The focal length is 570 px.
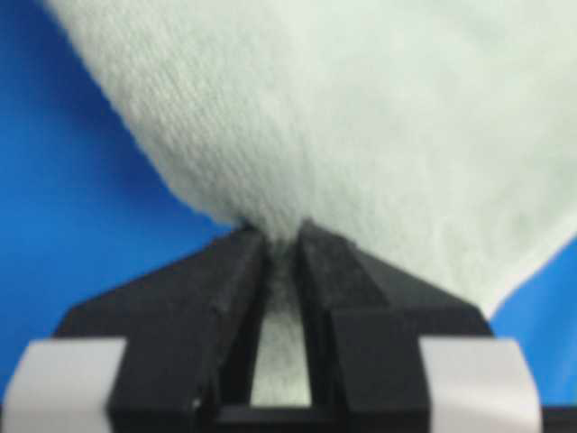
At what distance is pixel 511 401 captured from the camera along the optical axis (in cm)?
9.2

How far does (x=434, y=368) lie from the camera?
94mm

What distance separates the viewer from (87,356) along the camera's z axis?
0.323ft

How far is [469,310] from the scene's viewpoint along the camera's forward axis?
0.112 meters

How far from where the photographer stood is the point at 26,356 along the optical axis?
9.0cm

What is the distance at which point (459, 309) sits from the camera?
113 mm

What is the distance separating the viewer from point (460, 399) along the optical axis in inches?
3.49

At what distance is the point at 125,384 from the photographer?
9.2 centimetres

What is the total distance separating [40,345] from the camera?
0.098m
